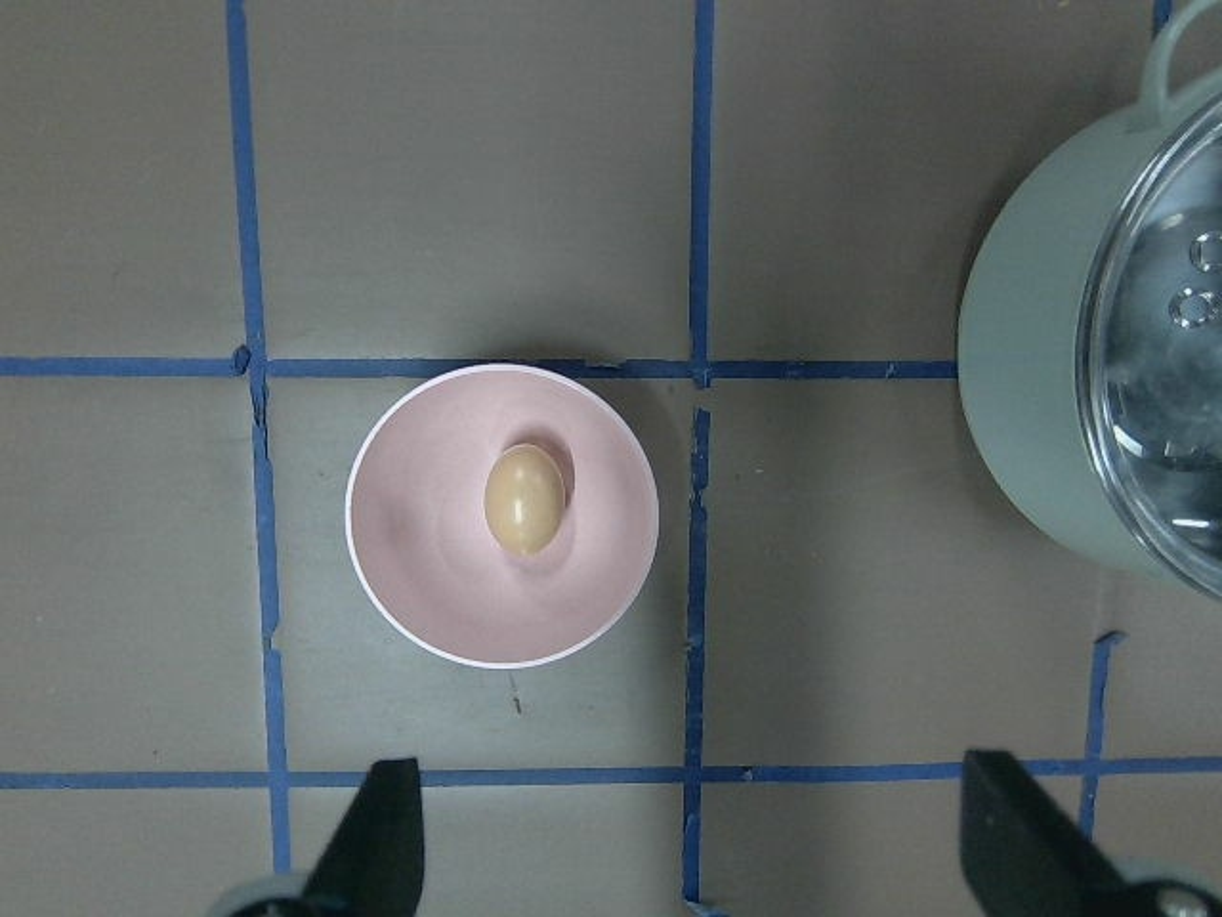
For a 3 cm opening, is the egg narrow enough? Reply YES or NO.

NO.

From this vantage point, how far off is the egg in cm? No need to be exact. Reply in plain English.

Close to 45 cm.

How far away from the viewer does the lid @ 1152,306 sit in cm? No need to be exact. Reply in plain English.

That's 44 cm.

